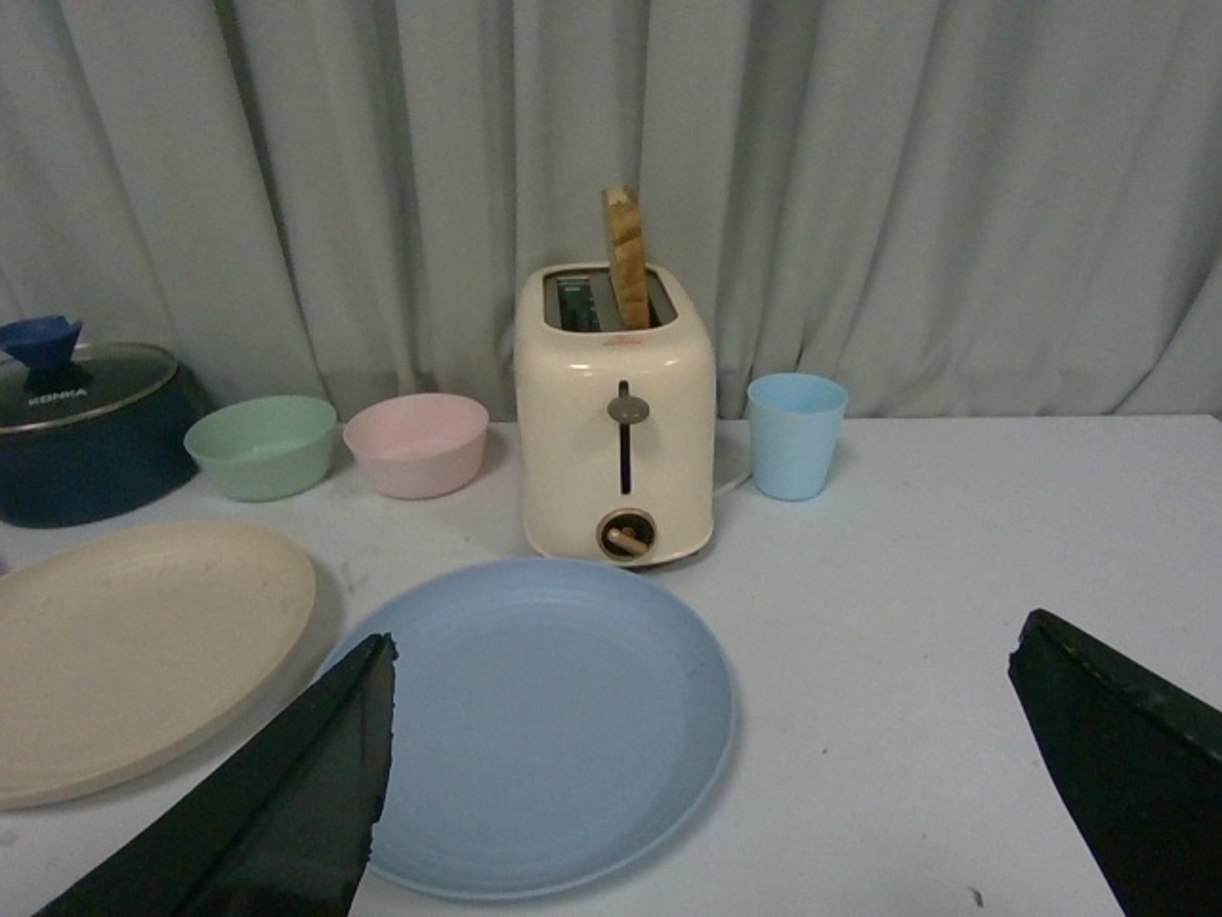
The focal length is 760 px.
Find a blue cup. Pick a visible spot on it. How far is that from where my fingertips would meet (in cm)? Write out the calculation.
Where the fingertips would meet: pixel (671, 638), depth ~ 10.0 cm
Blue cup: pixel (778, 415), depth ~ 58.1 cm
Forward = object depth - fingertip depth = 58.1 - 10.0 = 48.1 cm
Right of the fingertips ~ 11.9 cm
Down from the fingertips ~ -6.2 cm
Total distance = sqrt(forward**2 + right**2 + down**2) = sqrt(48.1**2 + 11.9**2 + (-6.2)**2) = 49.9 cm
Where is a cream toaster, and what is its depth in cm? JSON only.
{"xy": [617, 402], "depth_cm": 45.4}
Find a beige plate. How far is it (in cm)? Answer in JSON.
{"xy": [142, 635], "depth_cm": 48.4}
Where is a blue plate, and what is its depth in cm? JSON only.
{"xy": [566, 692], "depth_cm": 43.5}
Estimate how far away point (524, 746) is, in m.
0.403
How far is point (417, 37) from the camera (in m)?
0.535
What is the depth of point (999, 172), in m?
0.600
